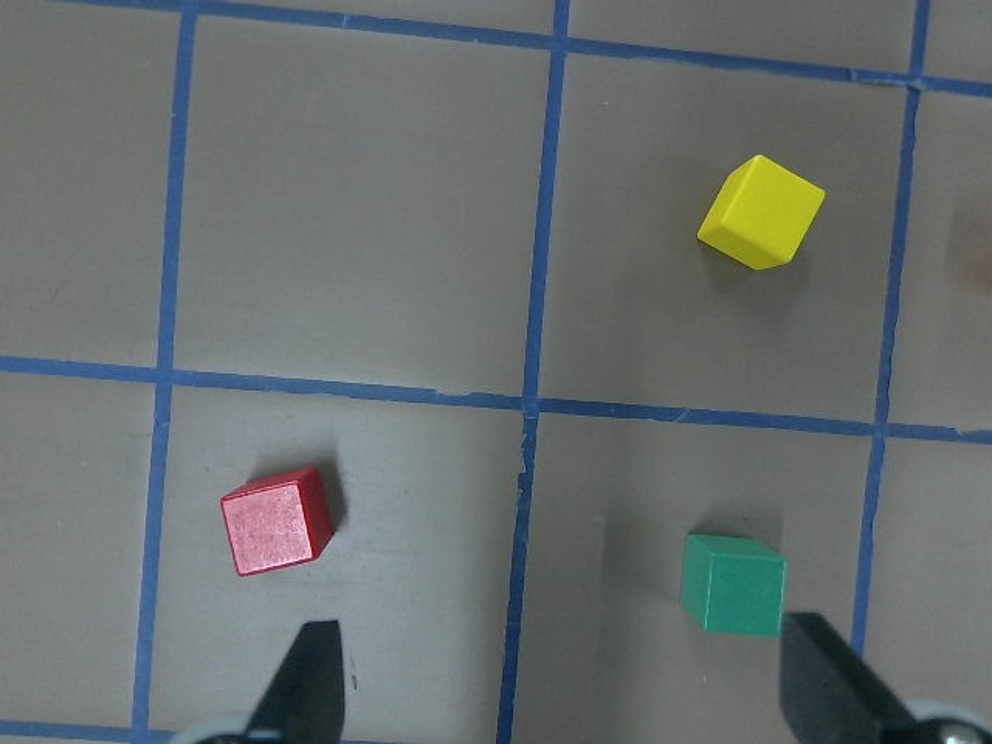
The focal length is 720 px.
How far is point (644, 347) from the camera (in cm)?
48.8
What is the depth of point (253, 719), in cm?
11.3
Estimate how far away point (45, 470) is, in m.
0.469
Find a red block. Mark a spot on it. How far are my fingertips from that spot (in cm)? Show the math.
Where the fingertips would meet: pixel (555, 632), depth ≈ 16.0 cm
Red block: pixel (276, 518), depth ≈ 42.7 cm
Ahead = object depth - fingertip depth = 42.7 - 16.0 = 26.7 cm
Right of the fingertips ≈ -14.5 cm
Down from the fingertips ≈ 2.8 cm
Total distance = √(ahead² + right² + down²) = √(26.7² + (-14.5)² + 2.8²) = 30.5 cm
